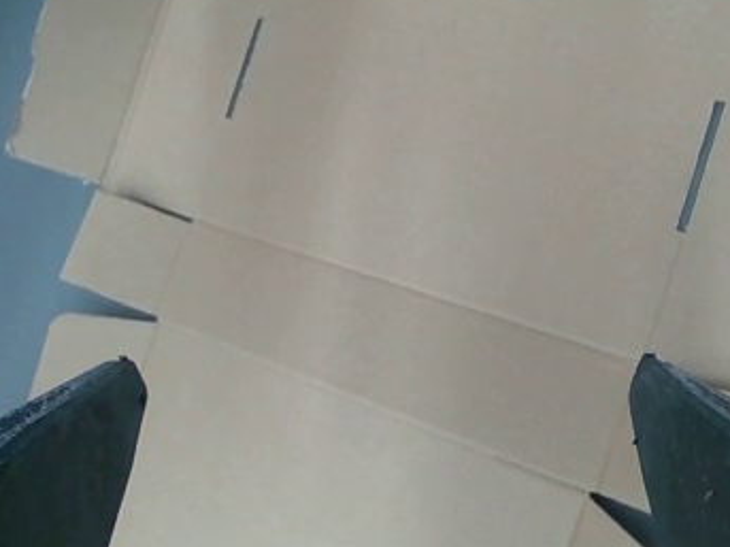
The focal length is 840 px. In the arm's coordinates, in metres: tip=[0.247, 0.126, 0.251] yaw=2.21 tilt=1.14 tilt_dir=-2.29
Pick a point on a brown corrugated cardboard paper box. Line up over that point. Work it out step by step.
Brown corrugated cardboard paper box: at (494, 130)
Where the gripper would land: (617, 420)
Offset right in the image ≈ -0.051 m
Offset up in the image ≈ 0.140 m
Image right, in the arm's axes = (cos(yaw), sin(yaw)) = (cos(2.21), sin(2.21)) = (-0.597, 0.803)
Image up, in the arm's axes = (-sin(yaw), cos(yaw)) = (-0.803, -0.597)
Move = offset right × image right + offset up × image up = -0.051 × (-0.597, 0.803) + 0.140 × (-0.803, -0.597) = (-0.082, -0.125) m
Target = tip + move = (0.247, 0.126) + (-0.082, -0.125) = (0.165, 0.001) m
Length of the move = √((-0.082)² + (-0.125)²) = 0.149 m
Lined up before the move (within 0.02 m)? 0.149 ≥ 0.02, so no
